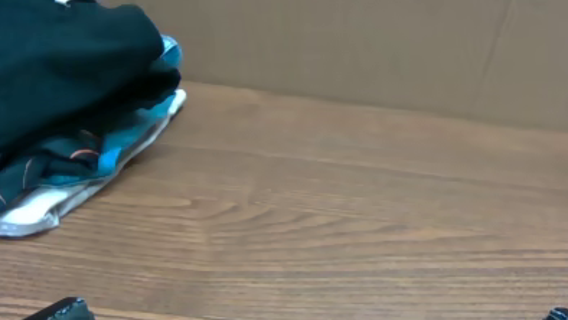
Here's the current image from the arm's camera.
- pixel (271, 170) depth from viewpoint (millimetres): 454
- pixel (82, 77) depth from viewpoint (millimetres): 338
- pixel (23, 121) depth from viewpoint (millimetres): 321
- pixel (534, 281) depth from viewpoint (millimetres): 352
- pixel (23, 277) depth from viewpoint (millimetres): 315
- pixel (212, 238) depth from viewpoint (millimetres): 363
